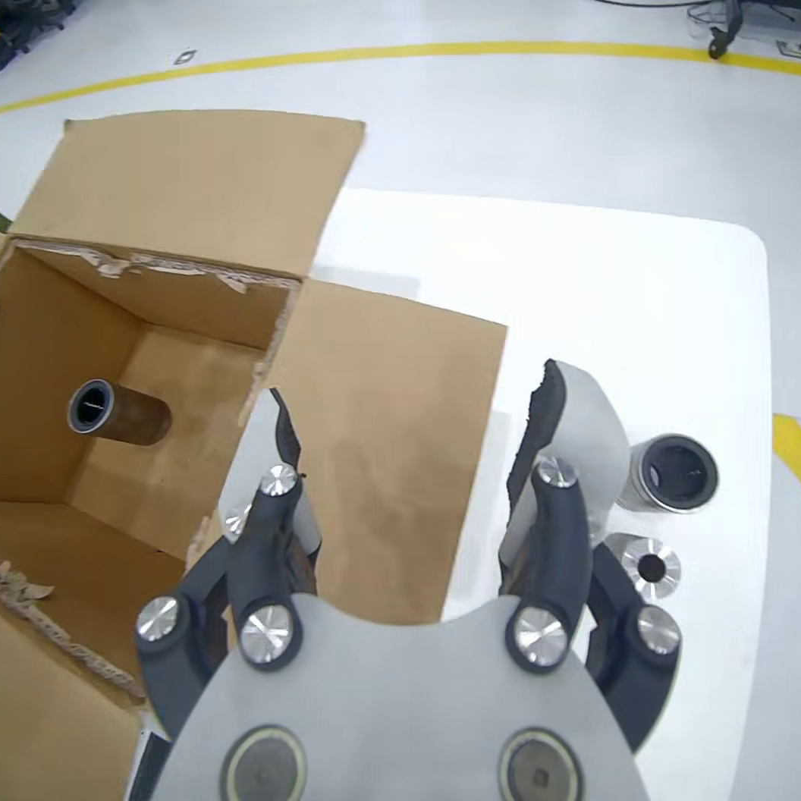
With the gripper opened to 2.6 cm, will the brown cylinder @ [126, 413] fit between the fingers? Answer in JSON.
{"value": false}
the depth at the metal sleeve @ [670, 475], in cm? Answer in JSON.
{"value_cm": 26.5}
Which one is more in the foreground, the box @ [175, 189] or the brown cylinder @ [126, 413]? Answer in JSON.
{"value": "box"}
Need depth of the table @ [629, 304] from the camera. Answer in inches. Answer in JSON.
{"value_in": 13.4}
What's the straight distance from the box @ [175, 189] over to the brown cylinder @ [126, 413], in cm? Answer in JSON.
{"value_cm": 20.4}
